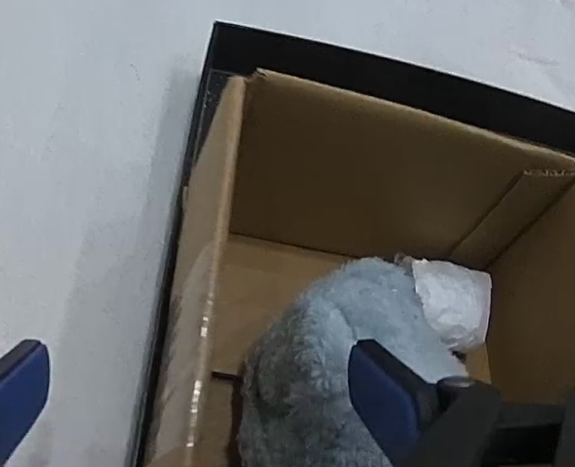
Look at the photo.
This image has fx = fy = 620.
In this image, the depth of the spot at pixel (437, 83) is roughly 34 cm.
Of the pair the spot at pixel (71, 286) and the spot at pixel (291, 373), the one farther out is the spot at pixel (71, 286).
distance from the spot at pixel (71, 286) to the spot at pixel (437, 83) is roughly 23 cm
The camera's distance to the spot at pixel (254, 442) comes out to 20 cm.
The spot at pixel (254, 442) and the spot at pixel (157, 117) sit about 18 cm from each other.
